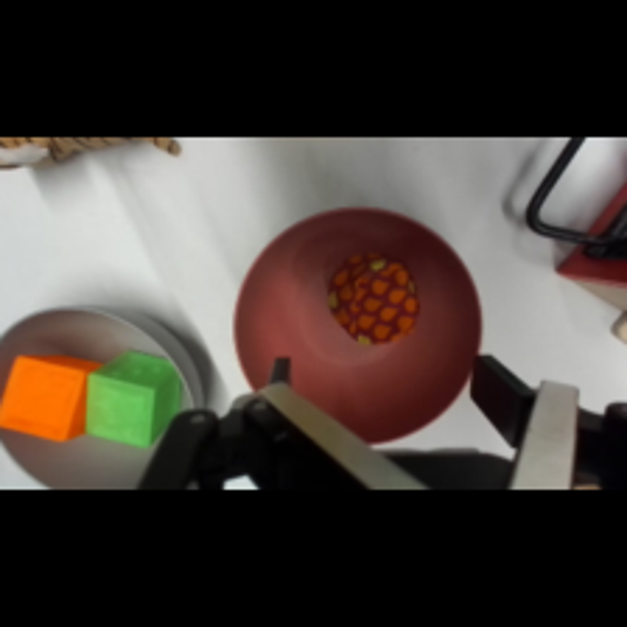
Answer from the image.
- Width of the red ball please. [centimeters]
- about 6.7 centimetres
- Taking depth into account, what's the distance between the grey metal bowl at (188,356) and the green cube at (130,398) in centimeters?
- about 5.5 centimetres
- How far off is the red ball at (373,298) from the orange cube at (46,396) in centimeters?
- about 26.6 centimetres
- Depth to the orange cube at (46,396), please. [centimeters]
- about 26.4 centimetres
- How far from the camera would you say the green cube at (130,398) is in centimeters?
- about 27.4 centimetres
